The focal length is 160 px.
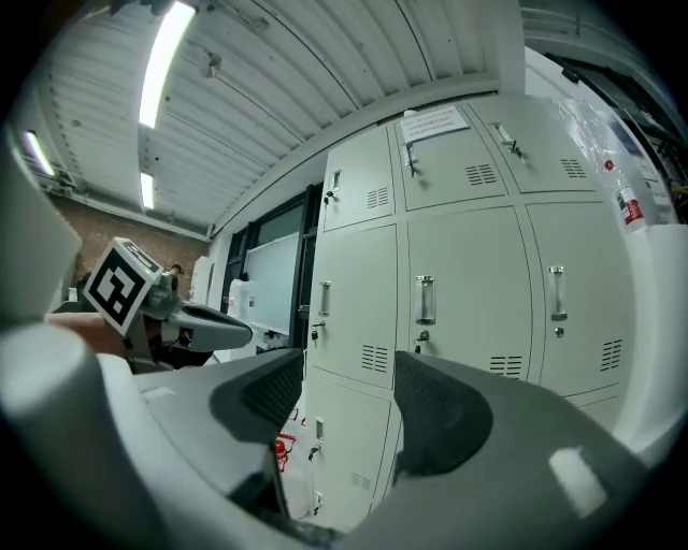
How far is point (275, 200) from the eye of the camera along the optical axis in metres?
2.22

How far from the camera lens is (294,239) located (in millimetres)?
1962

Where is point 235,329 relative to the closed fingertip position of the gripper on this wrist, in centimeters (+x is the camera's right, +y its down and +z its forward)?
(-12.5, 1.5, 5.9)

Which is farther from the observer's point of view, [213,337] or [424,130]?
[424,130]

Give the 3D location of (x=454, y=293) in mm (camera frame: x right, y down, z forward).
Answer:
(225, 45, 304)

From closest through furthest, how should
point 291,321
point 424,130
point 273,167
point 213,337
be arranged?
point 213,337
point 424,130
point 291,321
point 273,167

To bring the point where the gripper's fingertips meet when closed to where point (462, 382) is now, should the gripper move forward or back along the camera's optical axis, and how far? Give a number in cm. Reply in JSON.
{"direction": "back", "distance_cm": 5.5}

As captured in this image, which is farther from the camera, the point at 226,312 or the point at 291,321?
the point at 226,312

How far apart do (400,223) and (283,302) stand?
1.76m

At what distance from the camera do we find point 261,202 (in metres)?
2.28

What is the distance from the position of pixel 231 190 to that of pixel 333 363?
10.370 feet

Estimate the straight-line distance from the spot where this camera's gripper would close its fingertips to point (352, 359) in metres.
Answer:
0.34

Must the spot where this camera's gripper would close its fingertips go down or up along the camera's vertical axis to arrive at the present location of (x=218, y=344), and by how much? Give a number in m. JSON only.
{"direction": "down", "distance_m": 0.029}

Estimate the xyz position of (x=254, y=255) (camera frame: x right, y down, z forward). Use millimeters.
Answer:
(-1608, -301, 2576)

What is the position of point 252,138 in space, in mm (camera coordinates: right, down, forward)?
(-1083, -1534, 1373)

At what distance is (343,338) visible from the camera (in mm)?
427

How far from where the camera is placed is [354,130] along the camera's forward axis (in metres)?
1.21

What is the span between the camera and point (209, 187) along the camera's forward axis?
2.07 meters

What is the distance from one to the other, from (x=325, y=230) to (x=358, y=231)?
0.457 ft

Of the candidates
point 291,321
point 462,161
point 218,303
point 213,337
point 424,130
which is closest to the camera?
point 213,337

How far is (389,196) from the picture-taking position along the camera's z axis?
436mm

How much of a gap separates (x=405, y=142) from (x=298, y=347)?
1752 mm

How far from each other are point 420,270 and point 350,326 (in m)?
0.23

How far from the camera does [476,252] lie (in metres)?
0.29

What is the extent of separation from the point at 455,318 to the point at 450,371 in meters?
0.29

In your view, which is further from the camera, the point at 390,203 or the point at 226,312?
the point at 226,312

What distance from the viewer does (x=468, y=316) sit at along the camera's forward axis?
0.28 meters
